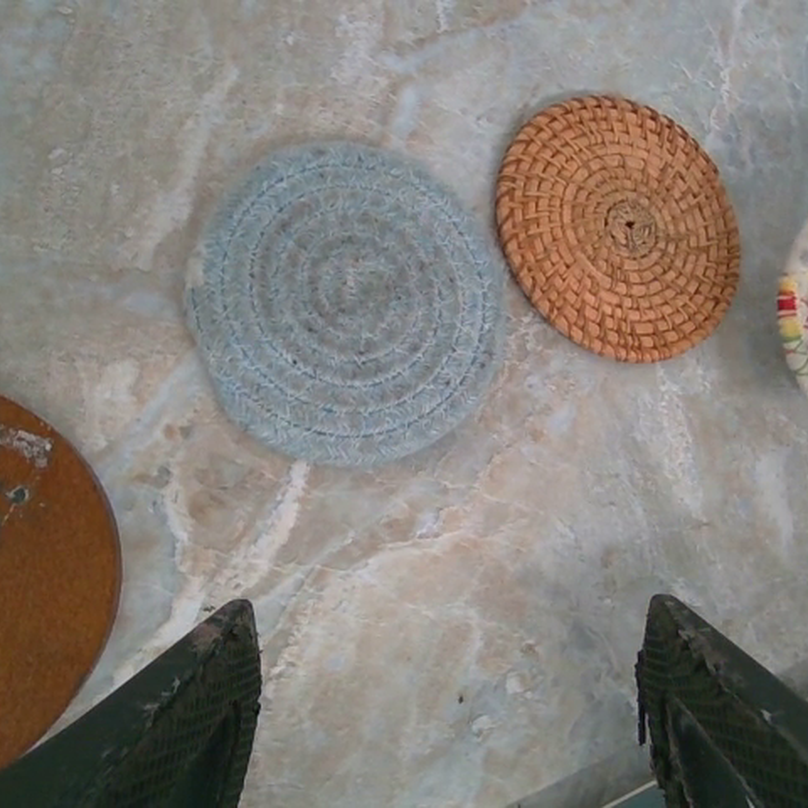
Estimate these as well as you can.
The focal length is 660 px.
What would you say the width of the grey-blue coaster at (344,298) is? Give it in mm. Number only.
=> 102
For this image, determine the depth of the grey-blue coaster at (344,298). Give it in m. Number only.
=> 0.214
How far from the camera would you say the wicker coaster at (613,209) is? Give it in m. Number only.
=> 0.253
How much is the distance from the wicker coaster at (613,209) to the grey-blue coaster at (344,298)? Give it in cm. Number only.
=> 11.3
